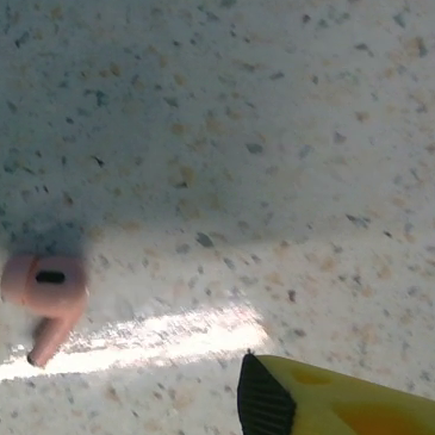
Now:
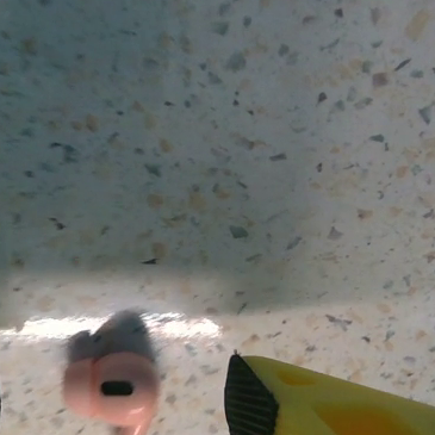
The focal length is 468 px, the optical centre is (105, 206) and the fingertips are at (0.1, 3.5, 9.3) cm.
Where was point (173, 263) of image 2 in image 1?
[201, 184]
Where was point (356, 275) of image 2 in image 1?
[366, 174]
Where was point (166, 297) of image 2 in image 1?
[199, 215]
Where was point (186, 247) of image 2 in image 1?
[210, 167]
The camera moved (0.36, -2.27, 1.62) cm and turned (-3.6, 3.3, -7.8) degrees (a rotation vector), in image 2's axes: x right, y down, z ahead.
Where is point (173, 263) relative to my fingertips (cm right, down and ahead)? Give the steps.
Same point in image 1: (201, 184)
Lens distortion: small
Corrected for the turn = (201, 184) rotated by (3.6, -3.3, 7.8) degrees = (178, 166)
Shift in y = 166 - 263 = -97 px
Pixels from centre = 166 - 206 = -40 px
Depth = (focal length * move down - pixels from centre * move ahead) / shift = (468 * (-2.27) - (-40) * 1.62) / (-97) = (-1062.36 - (-64.8)) / (-97) = -997.56 / (-97) = 10.3 cm
Right of the camera = (x - centre x) * depth / focal length = (173 - 105) * 10.3 / 468 = 1.5 cm
Down from the camera = (y - centre y) * depth / focal length = (263 - 206) * 10.3 / 468 = 1.3 cm
Offset = (right, down, depth) - fingertips = (1.5, 1.3, 10.3) - (0.1, 3.5, 9.3) = (1.4, -2.2, 1.0) cm
Between the fingers? no
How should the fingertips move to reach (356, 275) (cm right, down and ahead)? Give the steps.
Same point in image 1: (366, 174)
Lens distortion: small
Corrected for the turn = (366, 174) rotated by (3.6, -3.3, 7.8) degrees = (337, 179)
Shift in y = 179 - 275 = -96 px
Pixels from centre = 179 - 206 = -27 px
Depth = (focal length * move down - pixels from centre * move ahead) / shift = (468 * (-2.27) - (-27) * 1.62) / (-96) = (-1062.36 - (-43.74)) / (-96) = -1018.62 / (-96) = 10.6 cm
Right of the camera = (x - centre x) * depth / focal length = (356 - 105) * 10.6 / 468 = 5.7 cm
Down from the camera = (y - centre y) * depth / focal length = (275 - 206) * 10.6 / 468 = 1.6 cm
Offset = (right, down, depth) - fingertips = (5.7, 1.6, 10.6) - (0.1, 3.5, 9.3) = (5.6, -1.9, 1.3) cm
Between the fingers? no
